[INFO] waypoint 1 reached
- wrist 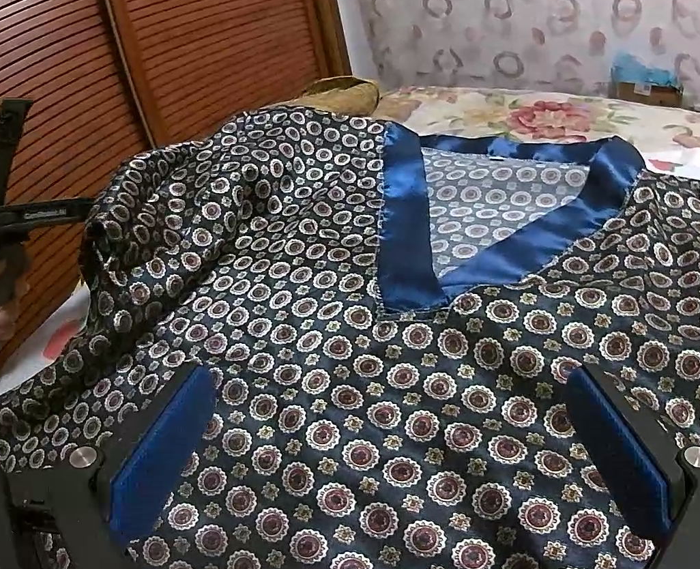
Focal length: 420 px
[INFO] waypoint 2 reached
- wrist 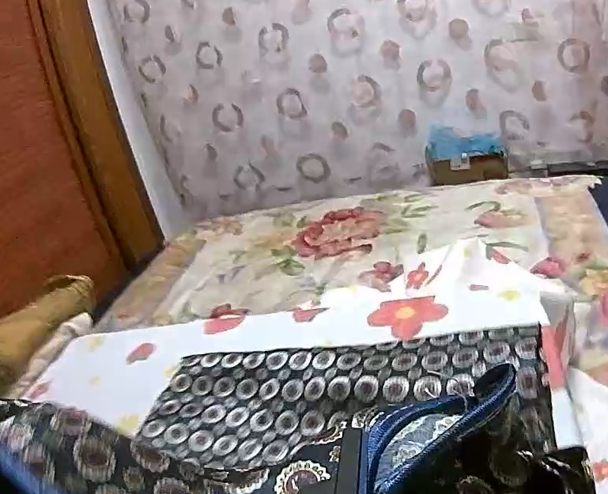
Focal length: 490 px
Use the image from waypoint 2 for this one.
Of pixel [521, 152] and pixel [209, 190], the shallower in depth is pixel [521, 152].
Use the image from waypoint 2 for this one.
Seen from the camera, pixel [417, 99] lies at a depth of 212 centimeters.
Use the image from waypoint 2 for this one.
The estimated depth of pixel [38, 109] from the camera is 125 centimeters.
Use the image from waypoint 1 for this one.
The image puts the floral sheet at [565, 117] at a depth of 111 centimeters.
